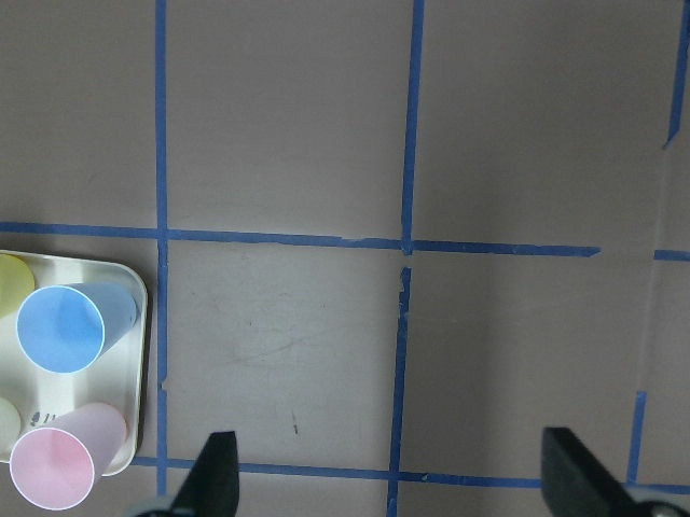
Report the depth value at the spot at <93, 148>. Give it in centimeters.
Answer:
Maybe 48.4 centimeters.
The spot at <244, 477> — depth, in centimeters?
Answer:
The camera is 52.1 centimeters from the spot at <244, 477>.
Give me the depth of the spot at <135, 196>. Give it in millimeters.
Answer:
489 millimeters, roughly.
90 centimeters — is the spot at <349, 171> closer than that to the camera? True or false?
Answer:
true
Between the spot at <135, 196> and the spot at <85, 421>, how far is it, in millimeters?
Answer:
Close to 218 millimeters.
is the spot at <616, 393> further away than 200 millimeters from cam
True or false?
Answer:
true
